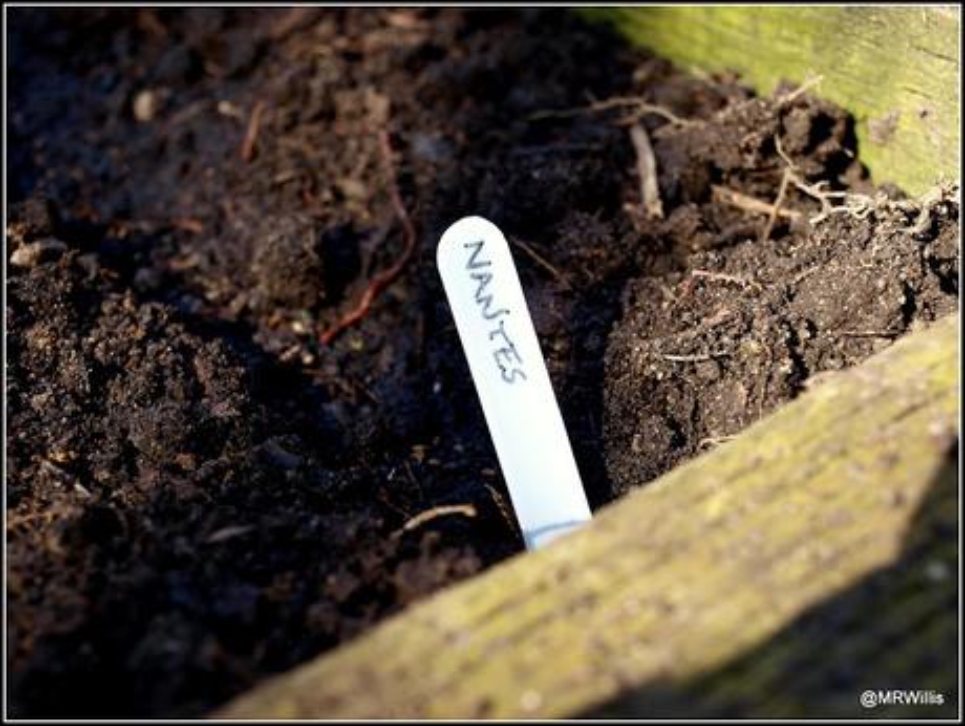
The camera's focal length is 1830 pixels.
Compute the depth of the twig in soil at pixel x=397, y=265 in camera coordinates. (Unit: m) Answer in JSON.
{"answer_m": 0.578}

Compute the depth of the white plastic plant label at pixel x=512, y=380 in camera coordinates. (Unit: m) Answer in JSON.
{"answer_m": 0.460}

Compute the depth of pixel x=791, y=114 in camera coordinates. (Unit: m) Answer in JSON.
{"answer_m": 0.559}

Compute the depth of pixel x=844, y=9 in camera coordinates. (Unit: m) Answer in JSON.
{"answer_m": 0.562}

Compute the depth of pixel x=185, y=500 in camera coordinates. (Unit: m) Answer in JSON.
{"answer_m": 0.445}

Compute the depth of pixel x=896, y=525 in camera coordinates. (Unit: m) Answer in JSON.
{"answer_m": 0.390}

